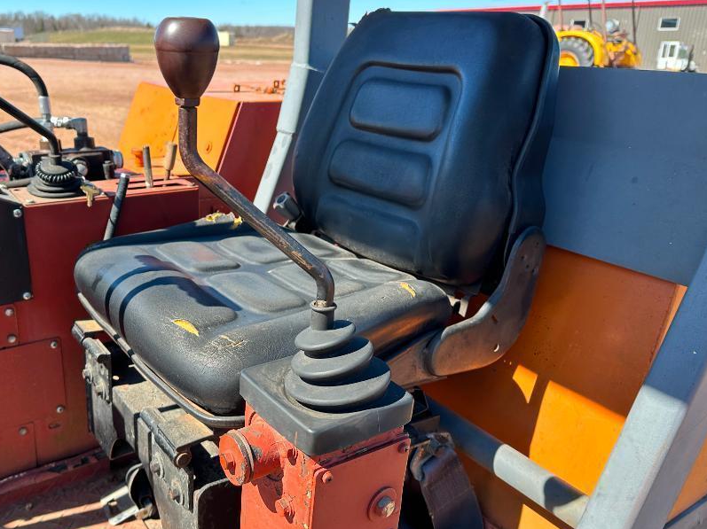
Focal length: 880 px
Range to the control lever @ (x=326, y=338)? [meters] Leave out the unit.
=> 0.86
camera to the seat cushion @ (x=236, y=301) distance pls
[meters] Leave out the unit.
=> 1.14
How far is the spot at (x=570, y=275) from where the picture was taken? [meters] Leave out the unit.
=> 1.21
